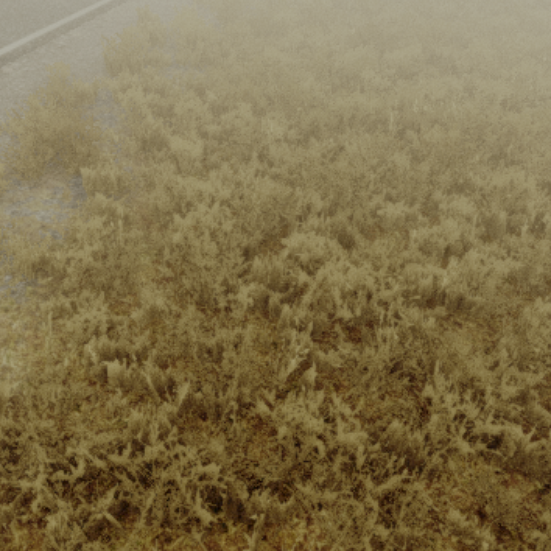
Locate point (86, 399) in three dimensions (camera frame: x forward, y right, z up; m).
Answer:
(3.69, -1.43, -0.92)

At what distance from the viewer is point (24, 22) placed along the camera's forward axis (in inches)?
373

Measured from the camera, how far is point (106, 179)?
5.47 m

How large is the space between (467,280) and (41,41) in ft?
29.1

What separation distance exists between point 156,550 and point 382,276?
2619mm

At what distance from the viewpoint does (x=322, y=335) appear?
442 centimetres

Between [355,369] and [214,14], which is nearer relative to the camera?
[355,369]

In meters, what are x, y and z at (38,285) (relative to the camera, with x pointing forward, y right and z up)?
(4.35, -2.18, -0.08)

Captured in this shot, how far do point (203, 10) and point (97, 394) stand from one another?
1109cm

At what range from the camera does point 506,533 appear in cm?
337

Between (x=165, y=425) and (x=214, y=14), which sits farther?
(x=214, y=14)

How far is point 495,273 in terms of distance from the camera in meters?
4.57

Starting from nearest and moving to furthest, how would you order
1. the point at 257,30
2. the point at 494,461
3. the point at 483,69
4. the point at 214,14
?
the point at 494,461
the point at 483,69
the point at 257,30
the point at 214,14

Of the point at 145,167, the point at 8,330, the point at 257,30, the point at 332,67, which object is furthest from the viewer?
the point at 257,30

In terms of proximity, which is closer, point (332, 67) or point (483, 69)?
point (332, 67)

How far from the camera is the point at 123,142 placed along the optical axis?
21.0 ft

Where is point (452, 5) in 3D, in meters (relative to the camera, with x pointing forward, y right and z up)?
(12.32, 4.29, 6.70)

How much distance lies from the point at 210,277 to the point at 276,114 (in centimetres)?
373

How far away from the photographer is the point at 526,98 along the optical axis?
27.6ft

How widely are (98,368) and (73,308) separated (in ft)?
2.75

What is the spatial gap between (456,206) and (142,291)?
3531 mm

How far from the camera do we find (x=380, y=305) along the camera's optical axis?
14.7 feet

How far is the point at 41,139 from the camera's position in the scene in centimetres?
573
